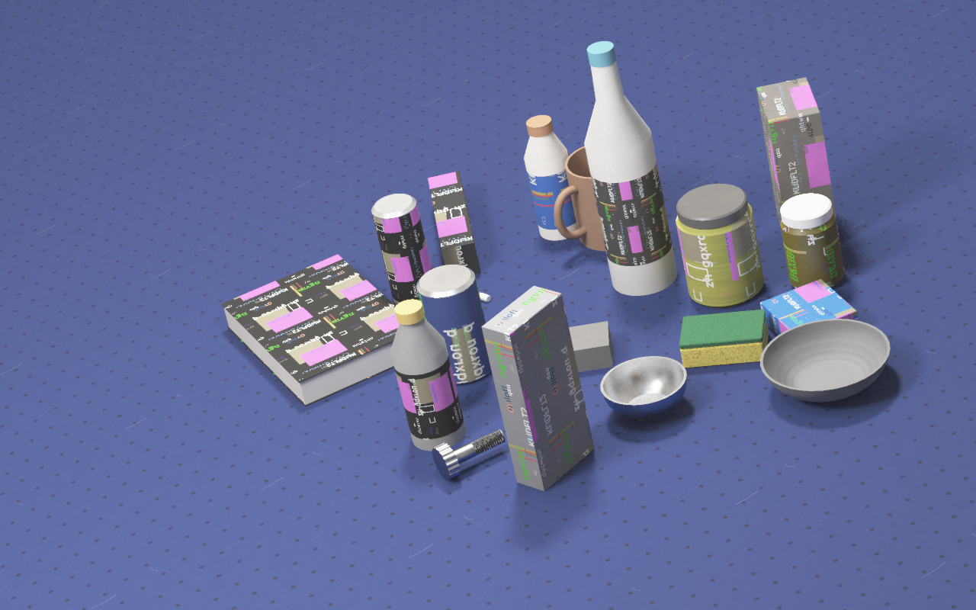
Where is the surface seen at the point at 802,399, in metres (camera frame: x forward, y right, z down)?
(3.110, 0.331, 0.099)

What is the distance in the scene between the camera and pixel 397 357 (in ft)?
10.324

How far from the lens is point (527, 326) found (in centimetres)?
300.9

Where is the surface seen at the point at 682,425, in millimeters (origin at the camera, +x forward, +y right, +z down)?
(3146, 207, 128)

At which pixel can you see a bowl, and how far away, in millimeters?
(826,359), 3191 millimeters

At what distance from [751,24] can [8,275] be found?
103.0cm

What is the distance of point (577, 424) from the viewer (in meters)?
3.108

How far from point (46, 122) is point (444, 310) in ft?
3.419

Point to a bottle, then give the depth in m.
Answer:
[547, 176], 3.488 m

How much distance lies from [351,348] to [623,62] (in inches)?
29.20

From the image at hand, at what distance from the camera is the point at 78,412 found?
3.407 meters

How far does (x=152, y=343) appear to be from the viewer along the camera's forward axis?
138.19 inches

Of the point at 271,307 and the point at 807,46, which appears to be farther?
the point at 807,46

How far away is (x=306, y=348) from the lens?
11.046 ft

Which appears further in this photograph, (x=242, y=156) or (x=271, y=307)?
(x=242, y=156)

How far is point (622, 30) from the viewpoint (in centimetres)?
398.3

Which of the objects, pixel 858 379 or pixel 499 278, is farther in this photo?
pixel 499 278

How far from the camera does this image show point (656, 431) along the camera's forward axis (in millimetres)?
3145

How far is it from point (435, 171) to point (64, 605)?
898 mm
